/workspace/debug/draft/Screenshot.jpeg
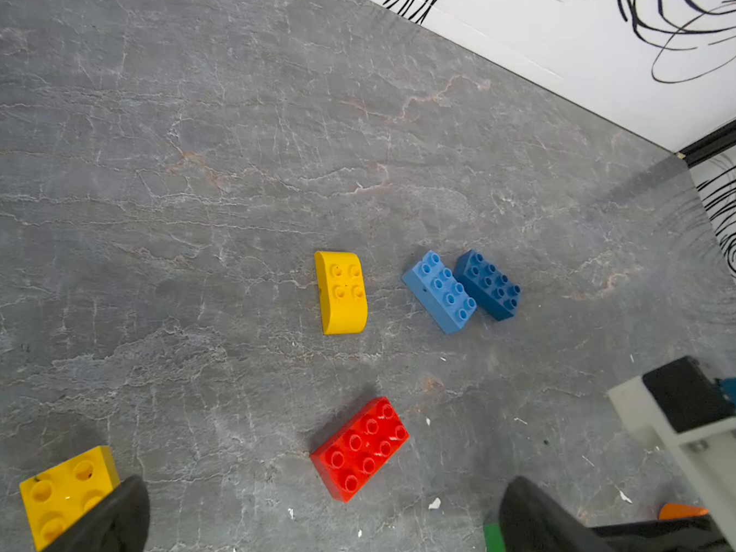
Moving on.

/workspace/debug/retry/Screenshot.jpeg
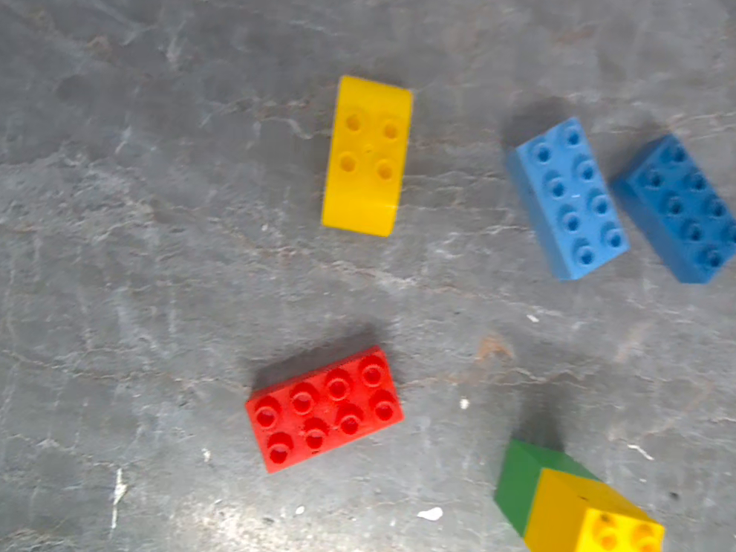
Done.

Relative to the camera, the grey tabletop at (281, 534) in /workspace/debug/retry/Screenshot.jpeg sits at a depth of 237mm.
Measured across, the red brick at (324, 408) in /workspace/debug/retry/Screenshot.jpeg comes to 33mm.
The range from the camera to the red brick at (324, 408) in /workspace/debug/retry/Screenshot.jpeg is 217mm.
